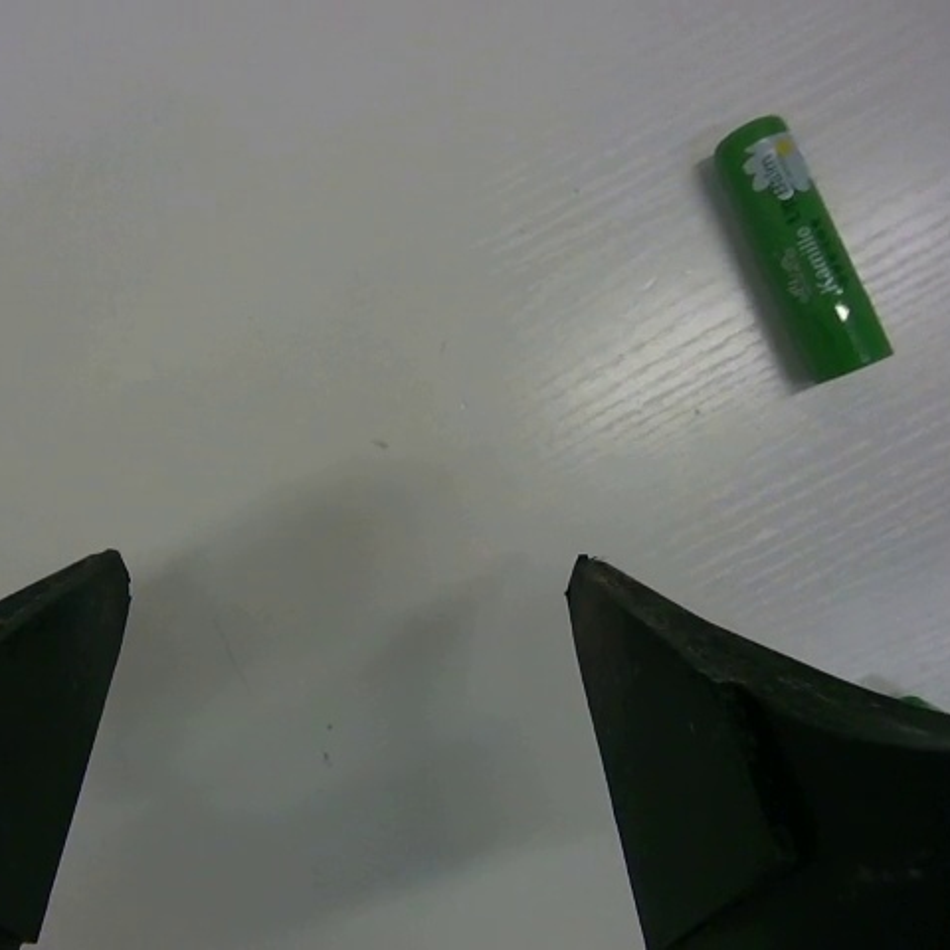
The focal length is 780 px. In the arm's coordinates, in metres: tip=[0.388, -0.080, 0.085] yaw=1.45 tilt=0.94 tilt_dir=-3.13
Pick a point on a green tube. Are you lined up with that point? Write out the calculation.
Green tube: pixel (820, 295)
Spot straight below the gripper: (401, 554)
Error right in the image ~ 0.107 m
Error up in the image ~ 0.063 m
Image right, in the arm's axes = (cos(yaw), sin(yaw)) = (cos(1.45), sin(1.45)) = (0.121, 0.993)
Image up, in the arm's axes = (-sin(yaw), cos(yaw)) = (-0.993, 0.121)
Move = error right * image right + error up * image up = 0.107 * (0.121, 0.993) + 0.063 * (-0.993, 0.121) = (-0.050, 0.114) m
Target = tip + move = (0.388, -0.080) + (-0.050, 0.114) = (0.338, 0.034) m
Distance to move = sqrt((-0.050)**2 + 0.114**2) = 0.124 m
Lined up (within 0.02 m)? 0.124 >= 0.02, so no
